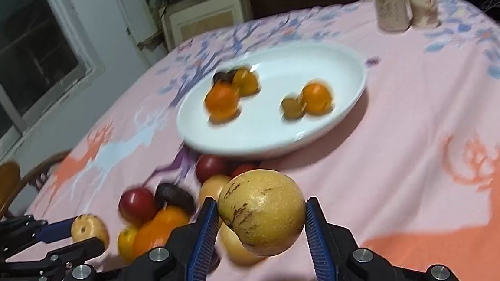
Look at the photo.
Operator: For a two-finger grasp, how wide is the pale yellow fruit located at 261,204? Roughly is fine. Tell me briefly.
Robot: 3 cm or so.
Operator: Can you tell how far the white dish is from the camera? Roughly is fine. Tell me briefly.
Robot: Somewhere near 31 cm.
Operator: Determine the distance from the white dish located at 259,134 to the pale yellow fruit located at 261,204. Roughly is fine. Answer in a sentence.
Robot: I'd say 21 cm.
